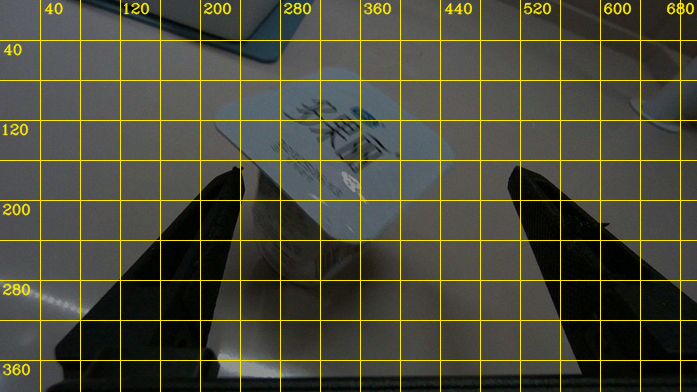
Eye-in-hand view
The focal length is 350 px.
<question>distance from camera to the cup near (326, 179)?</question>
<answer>96 mm</answer>
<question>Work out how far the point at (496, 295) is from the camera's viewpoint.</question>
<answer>162 mm</answer>
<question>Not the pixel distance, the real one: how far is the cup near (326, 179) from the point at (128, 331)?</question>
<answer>55 mm</answer>
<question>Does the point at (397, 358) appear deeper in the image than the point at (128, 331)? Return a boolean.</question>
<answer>true</answer>
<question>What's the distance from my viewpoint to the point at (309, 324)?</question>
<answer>129 mm</answer>
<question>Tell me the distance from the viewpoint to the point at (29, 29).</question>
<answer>189 mm</answer>
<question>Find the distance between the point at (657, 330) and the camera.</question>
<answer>66 mm</answer>
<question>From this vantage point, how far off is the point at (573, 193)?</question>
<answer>236 mm</answer>
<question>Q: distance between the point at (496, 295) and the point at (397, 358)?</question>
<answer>60 mm</answer>
